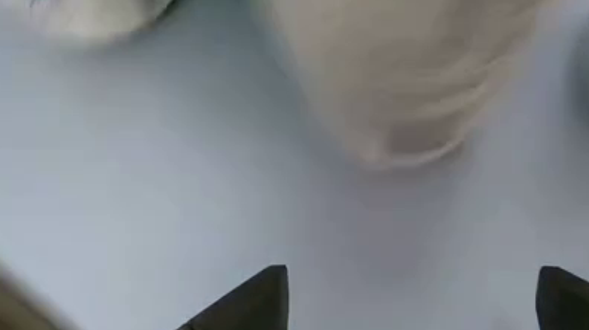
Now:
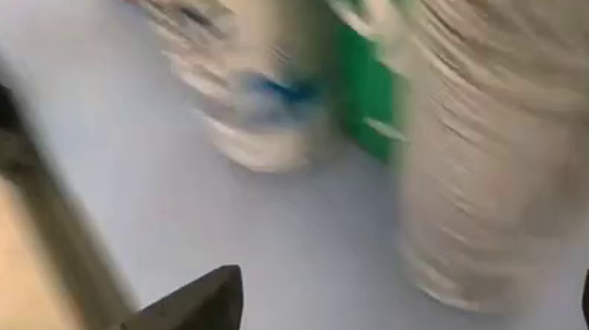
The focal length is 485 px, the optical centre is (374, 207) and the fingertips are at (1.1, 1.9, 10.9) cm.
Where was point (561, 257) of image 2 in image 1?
[511, 70]
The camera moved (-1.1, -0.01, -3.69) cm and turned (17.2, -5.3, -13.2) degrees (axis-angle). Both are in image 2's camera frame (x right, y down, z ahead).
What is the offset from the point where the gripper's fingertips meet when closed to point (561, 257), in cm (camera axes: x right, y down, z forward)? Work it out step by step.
Same point in image 1: (511, 70)
Lens distortion: small
With the camera's turn undone = (511, 70) rotated by (-17.2, 5.3, 13.2) degrees = (567, 256)
Shift in x = 567 − 561 = 6 px, too small to triangulate
Estimated depth ≈ 18.9 cm
Right of the camera = (x − centre x) × depth / focal length = (561 − 374) × 18.9 / 485 = 7.3 cm
Down from the camera = (y − centre y) × depth / focal length = (257 − 207) × 18.9 / 485 = 1.9 cm
Offset = (right, down, depth) − fingertips = (7.3, 1.9, 18.9) − (1.1, 1.9, 10.9) = (6.2, 0.0, 8.0) cm
Between the fingers? no
